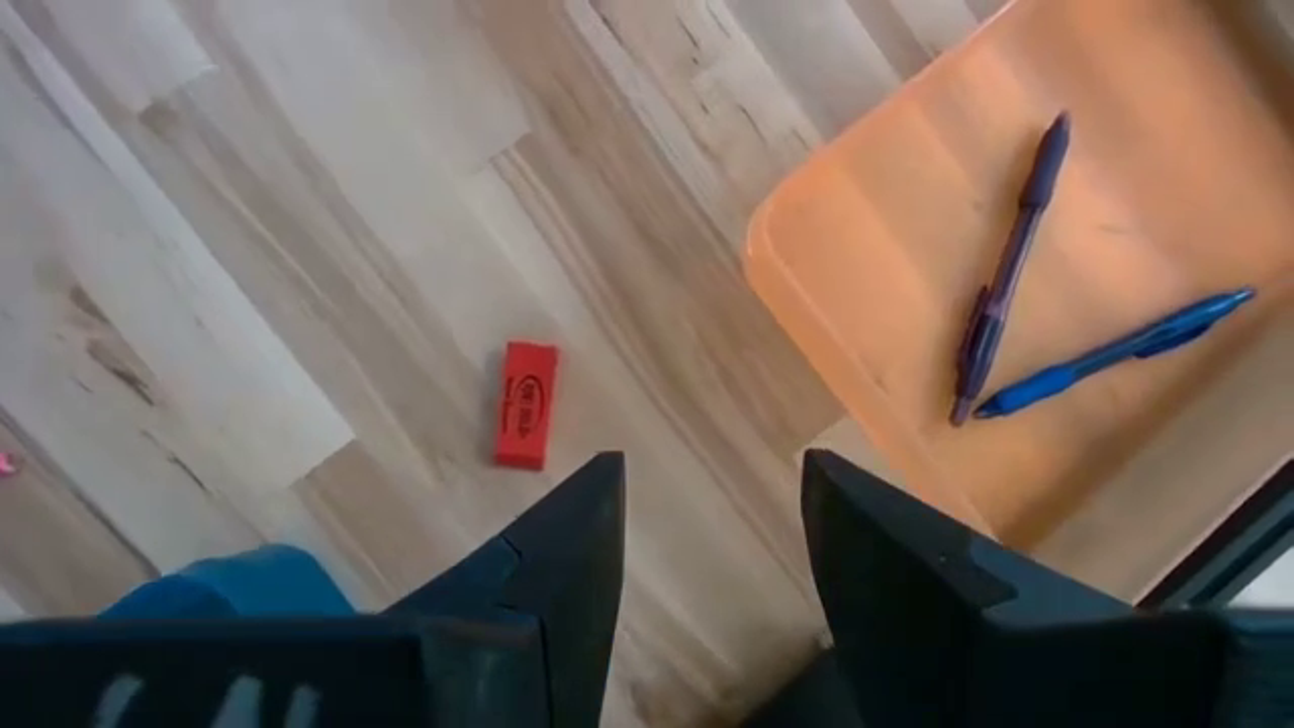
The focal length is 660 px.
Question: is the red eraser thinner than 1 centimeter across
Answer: no

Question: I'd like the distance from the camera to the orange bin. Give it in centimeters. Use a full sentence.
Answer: From the lens, the orange bin is about 29.0 centimeters away.

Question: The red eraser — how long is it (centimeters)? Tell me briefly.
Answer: End to end, the red eraser spans about 5.0 centimeters.

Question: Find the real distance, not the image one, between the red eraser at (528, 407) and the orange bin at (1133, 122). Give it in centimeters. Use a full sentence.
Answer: A string stretched from the red eraser to the orange bin would measure 29.2 centimeters.

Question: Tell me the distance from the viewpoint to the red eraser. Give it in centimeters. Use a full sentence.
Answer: The camera sees the red eraser at a depth of 25.4 centimeters.

